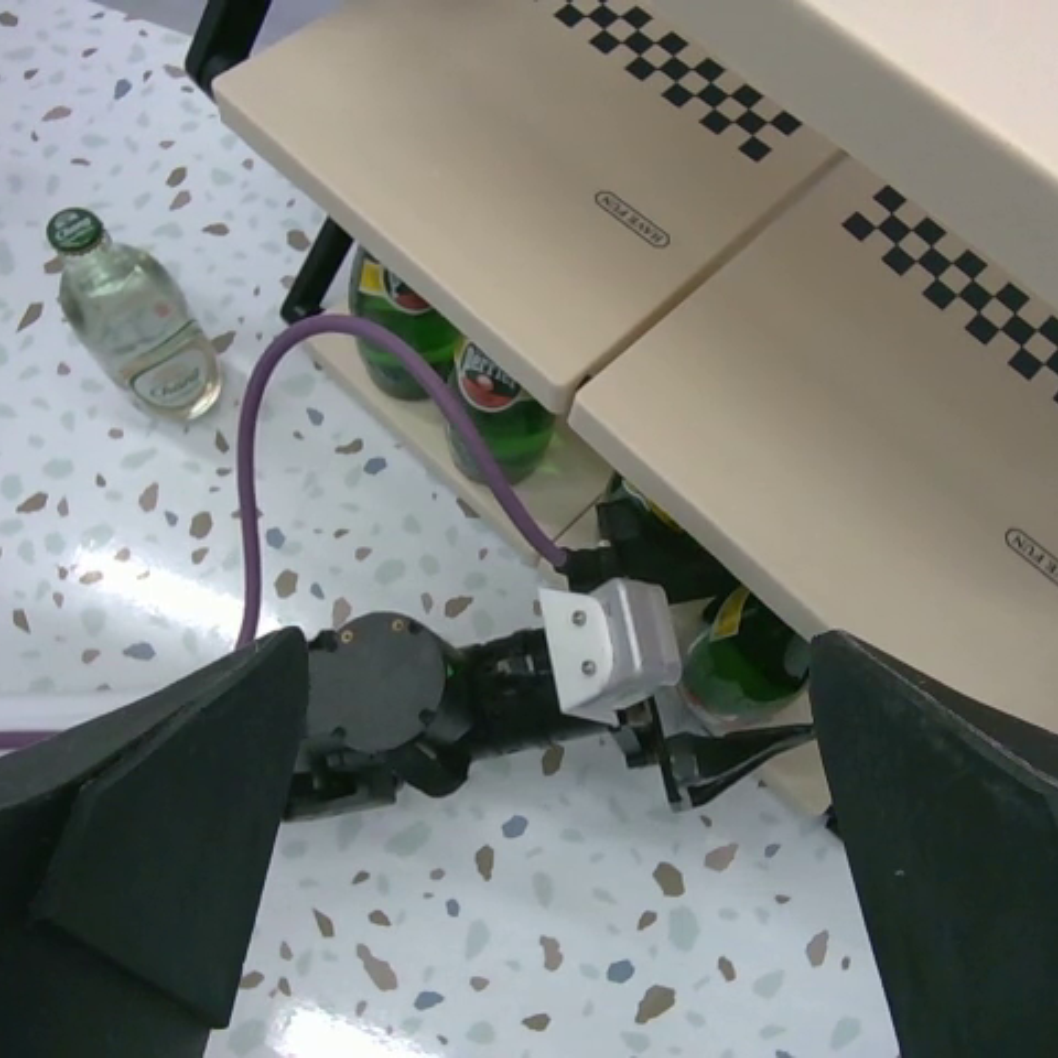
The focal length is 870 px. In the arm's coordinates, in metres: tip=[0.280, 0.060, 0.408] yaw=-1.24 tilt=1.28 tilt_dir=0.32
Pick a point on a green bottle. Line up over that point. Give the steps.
Green bottle: pixel (750, 662)
Going straight down, the gripper lands at: (521, 831)
Offset right in the image ≈ 0.110 m
Offset up in the image ≈ 0.071 m
Image right, in the arm's axes = (cos(yaw), sin(yaw)) = (cos(-1.24), sin(-1.24)) = (0.325, -0.946)
Image up, in the arm's axes = (-sin(yaw), cos(yaw)) = (0.946, 0.325)
Move = offset right × image right + offset up × image up = 0.110 × (0.325, -0.946) + 0.071 × (0.946, 0.325) = (0.103, -0.081) m
Goal = tip + move = (0.280, 0.060) + (0.103, -0.081) = (0.383, -0.021) m
Length of the move = √(0.103² + (-0.081)²) = 0.131 m
Lined up before moving (within 0.02 m)? 0.131 ≥ 0.02, so no
